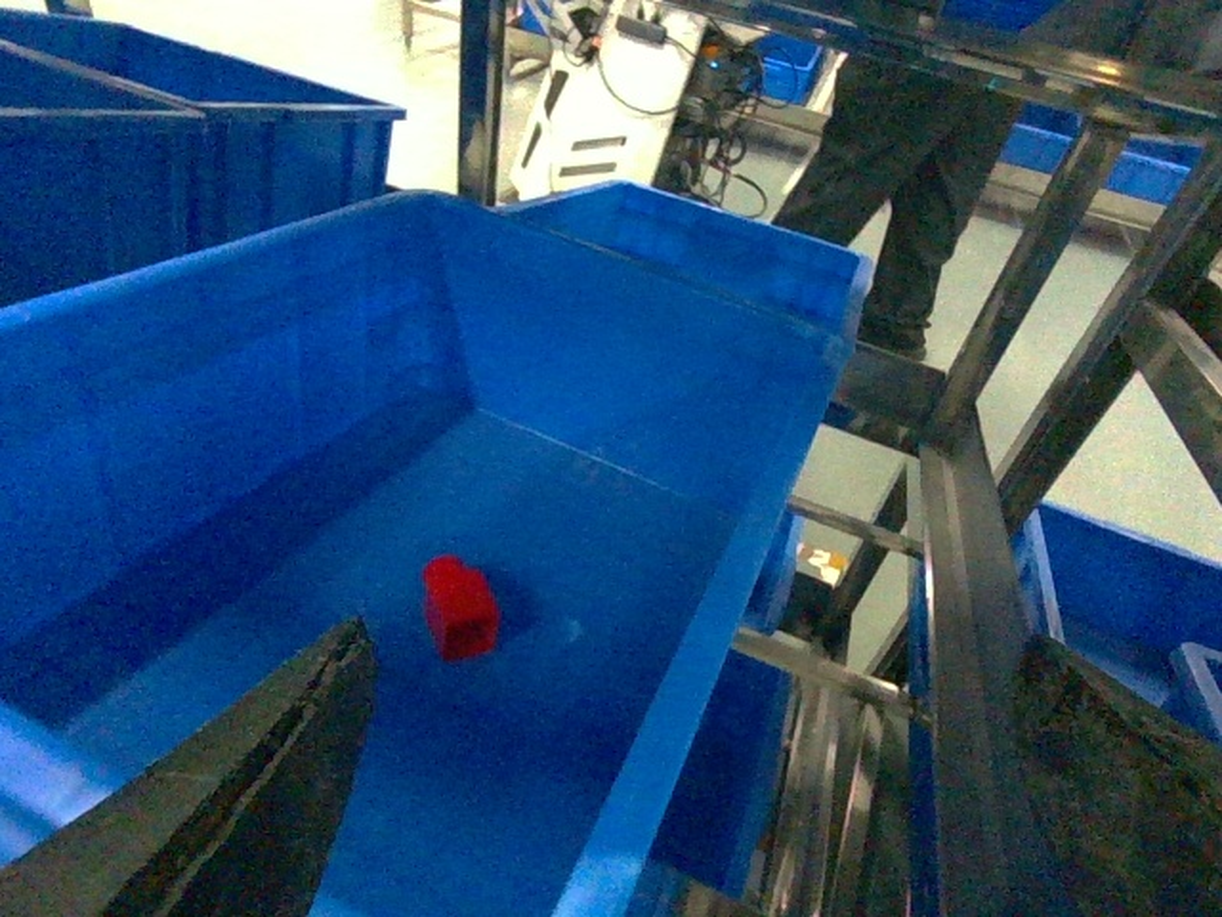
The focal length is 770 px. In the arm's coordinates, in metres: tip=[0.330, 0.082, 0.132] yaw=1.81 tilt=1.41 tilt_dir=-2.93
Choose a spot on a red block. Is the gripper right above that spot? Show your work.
Red block: pixel (461, 602)
Where the gripper would land: below the image
Gap right in the image ~ -0.064 m
Gap up in the image ~ 0.217 m
Image right, in the arm's axes = (cos(yaw), sin(yaw)) = (cos(1.81), sin(1.81)) = (-0.237, 0.972)
Image up, in the arm's axes = (-sin(yaw), cos(yaw)) = (-0.972, -0.237)
Move = gap right * image right + gap up * image up = -0.064 * (-0.237, 0.972) + 0.217 * (-0.972, -0.237) = (-0.196, -0.114) m
Target = tip + move = (0.330, 0.082) + (-0.196, -0.114) = (0.134, -0.032) m
Distance to move = sqrt((-0.196)**2 + (-0.114)**2) = 0.227 m
Lined up (within 0.02 m)? 0.227 >= 0.02, so no
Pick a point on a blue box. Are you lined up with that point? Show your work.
Blue box: pixel (252, 428)
Where the gripper would land: below the image
Gap right in the image ~ -0.209 m
Gap up in the image ~ 0.316 m
Image right, in the arm's axes = (cos(yaw), sin(yaw)) = (cos(1.81), sin(1.81)) = (-0.237, 0.972)
Image up, in the arm's axes = (-sin(yaw), cos(yaw)) = (-0.972, -0.237)
Move = gap right * image right + gap up * image up = -0.209 * (-0.237, 0.972) + 0.316 * (-0.972, -0.237) = (-0.258, -0.278) m
Target = tip + move = (0.330, 0.082) + (-0.258, -0.278) = (0.072, -0.196) m
Distance to move = sqrt((-0.258)**2 + (-0.278)**2) = 0.379 m
Lined up (within 0.02 m)? 0.379 >= 0.02, so no
